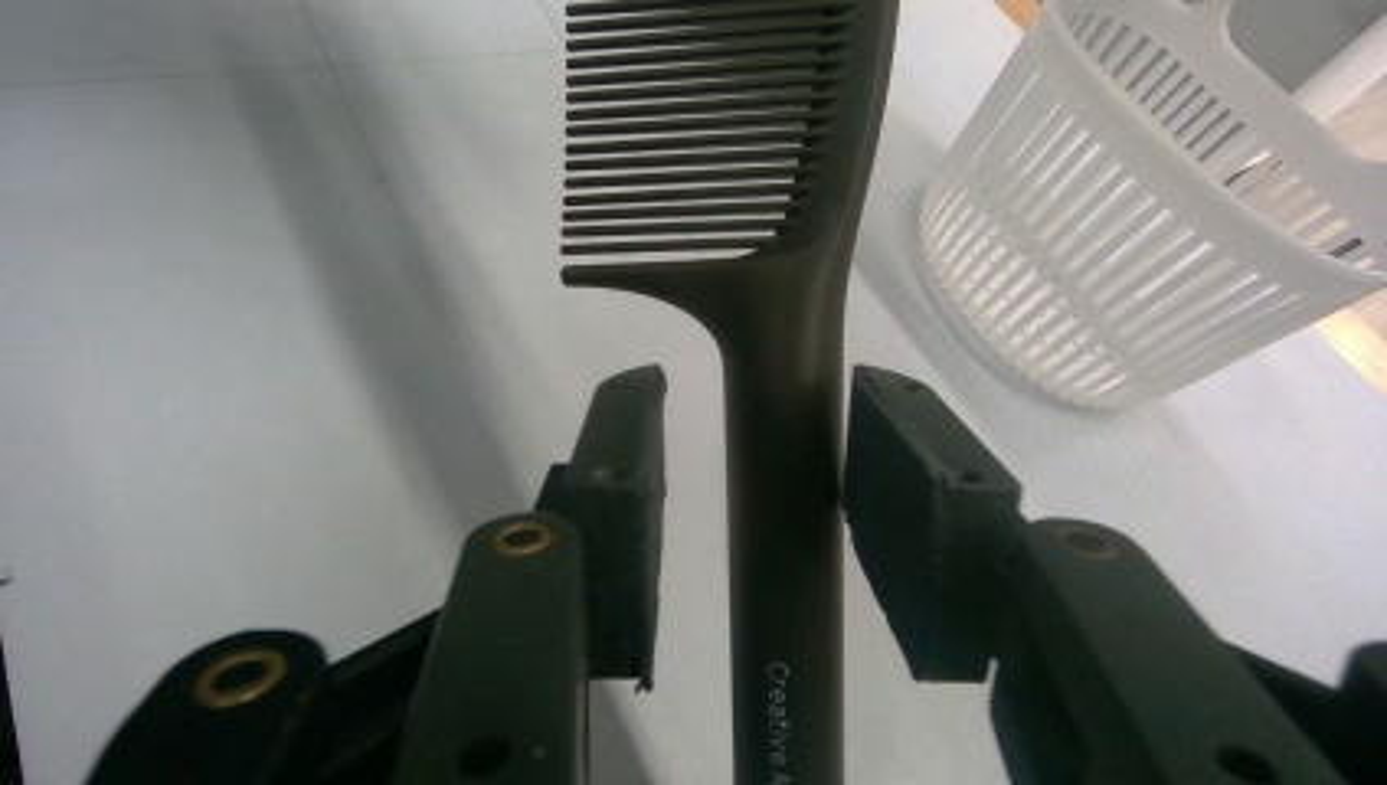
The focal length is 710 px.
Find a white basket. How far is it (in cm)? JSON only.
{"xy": [1153, 217], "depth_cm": 20.5}
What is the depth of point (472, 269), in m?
0.22
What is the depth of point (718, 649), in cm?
18.6
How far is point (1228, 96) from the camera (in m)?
0.25
